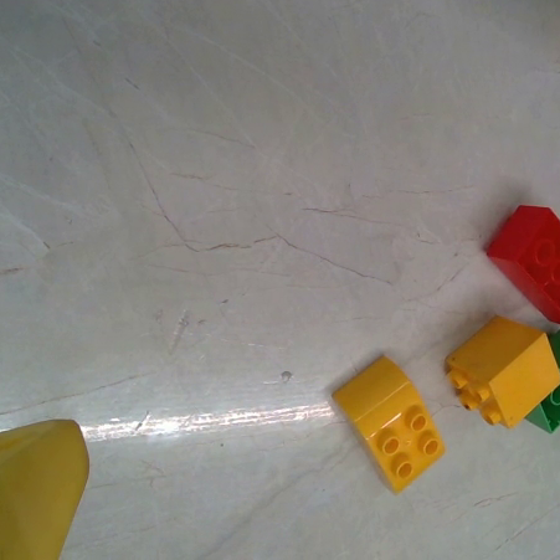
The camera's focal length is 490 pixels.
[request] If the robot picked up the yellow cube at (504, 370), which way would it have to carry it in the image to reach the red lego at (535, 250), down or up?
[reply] up
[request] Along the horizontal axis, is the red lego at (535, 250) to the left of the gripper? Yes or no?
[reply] No.
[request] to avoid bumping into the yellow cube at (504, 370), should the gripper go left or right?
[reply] left
